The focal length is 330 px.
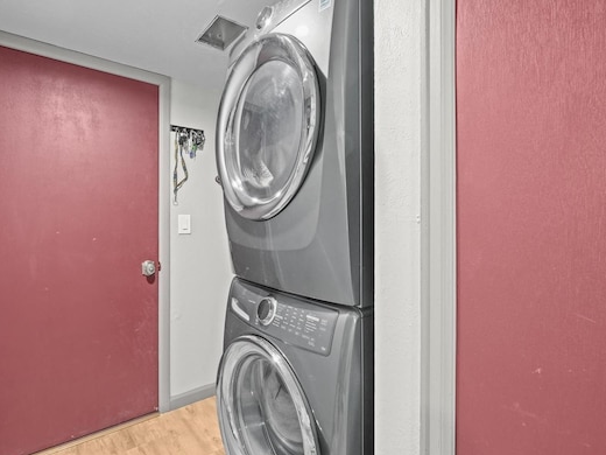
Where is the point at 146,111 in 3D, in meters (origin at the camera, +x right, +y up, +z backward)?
(-0.95, 0.70, -1.99)

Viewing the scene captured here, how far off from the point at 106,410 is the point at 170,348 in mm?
456

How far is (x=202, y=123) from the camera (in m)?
2.21

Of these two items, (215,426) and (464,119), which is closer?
(464,119)

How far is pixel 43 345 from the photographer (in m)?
1.69

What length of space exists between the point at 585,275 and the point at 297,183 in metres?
0.60

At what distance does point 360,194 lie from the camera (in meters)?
0.81

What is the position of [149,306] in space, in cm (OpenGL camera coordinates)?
(-95, -49, -202)

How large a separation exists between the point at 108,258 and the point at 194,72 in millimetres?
1216

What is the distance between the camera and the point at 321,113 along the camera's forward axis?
83 centimetres

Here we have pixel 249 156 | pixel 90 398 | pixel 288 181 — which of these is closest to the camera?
pixel 288 181

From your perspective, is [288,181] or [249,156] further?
[249,156]

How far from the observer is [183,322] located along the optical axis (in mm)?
2157

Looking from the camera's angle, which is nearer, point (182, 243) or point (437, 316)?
point (437, 316)

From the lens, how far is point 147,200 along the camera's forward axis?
200 cm

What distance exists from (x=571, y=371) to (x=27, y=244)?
7.03 ft

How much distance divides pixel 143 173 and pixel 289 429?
1628 millimetres

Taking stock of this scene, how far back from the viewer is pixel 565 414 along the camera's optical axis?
20.2 inches

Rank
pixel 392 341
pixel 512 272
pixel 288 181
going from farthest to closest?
1. pixel 288 181
2. pixel 392 341
3. pixel 512 272

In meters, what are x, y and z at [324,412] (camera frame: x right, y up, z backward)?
(0.05, -0.46, -0.82)

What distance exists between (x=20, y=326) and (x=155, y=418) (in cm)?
94

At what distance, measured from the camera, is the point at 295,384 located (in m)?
0.88

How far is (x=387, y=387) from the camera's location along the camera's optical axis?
2.38 ft
